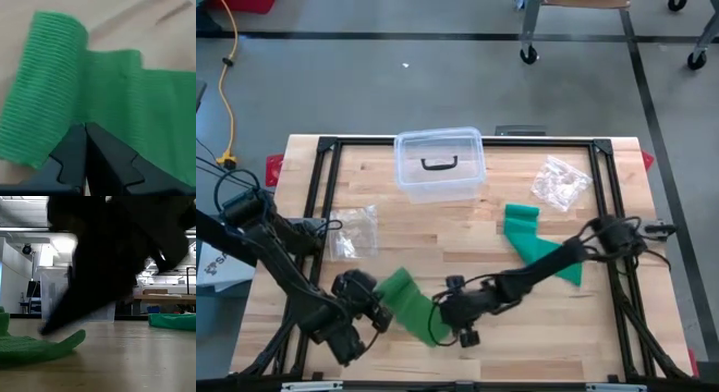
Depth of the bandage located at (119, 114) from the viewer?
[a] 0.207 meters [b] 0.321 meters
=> [a]
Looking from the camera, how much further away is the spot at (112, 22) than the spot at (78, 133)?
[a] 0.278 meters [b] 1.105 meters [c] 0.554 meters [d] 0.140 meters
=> [d]
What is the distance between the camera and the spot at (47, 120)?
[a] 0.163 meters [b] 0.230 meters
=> [a]
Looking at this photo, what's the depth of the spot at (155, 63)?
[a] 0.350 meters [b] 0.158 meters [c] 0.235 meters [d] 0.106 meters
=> [c]
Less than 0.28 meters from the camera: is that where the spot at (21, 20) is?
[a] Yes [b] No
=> [a]
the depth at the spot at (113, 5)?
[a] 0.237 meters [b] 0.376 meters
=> [a]
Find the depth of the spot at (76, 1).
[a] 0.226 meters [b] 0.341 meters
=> [a]
